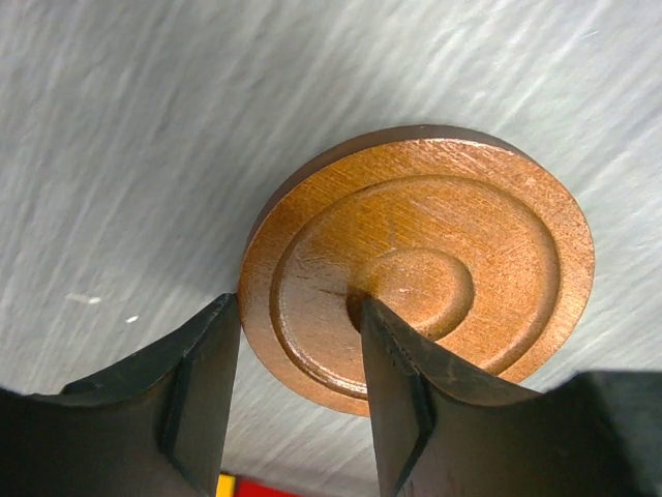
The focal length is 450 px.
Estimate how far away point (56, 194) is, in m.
0.134
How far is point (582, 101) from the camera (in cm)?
11.7
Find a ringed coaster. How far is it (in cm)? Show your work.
Location: (423, 220)
Edge pixels: (240, 303), (586, 224)
Size in the image = √((586 − 240)² + (303 − 224)²) = 355 px
Actual size ≈ 10.4 cm
Depth = focal length × actual size / size in the image = 450 × 10.4 / 355 = 13.2 cm
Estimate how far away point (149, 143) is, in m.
0.125
